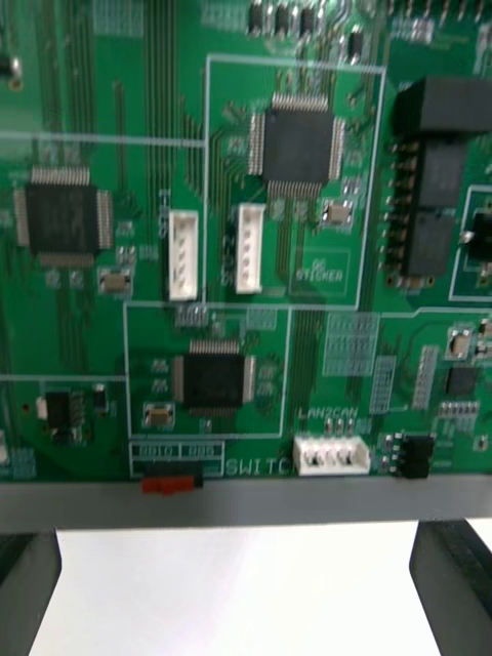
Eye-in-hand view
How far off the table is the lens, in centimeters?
It's 20.2 cm up.
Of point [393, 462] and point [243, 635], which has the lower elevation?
Point [243, 635] is lower.
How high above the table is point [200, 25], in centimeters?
It's 14.1 cm up.
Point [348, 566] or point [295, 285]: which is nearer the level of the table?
Point [348, 566] is lower.
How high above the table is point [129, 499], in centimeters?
Its height is 13.7 cm.
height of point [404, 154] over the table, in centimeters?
Its height is 13.9 cm.
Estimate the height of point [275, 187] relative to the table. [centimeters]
It's 14.0 cm up.
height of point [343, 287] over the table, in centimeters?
It's 13.8 cm up.
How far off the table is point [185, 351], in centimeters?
It's 13.8 cm up.
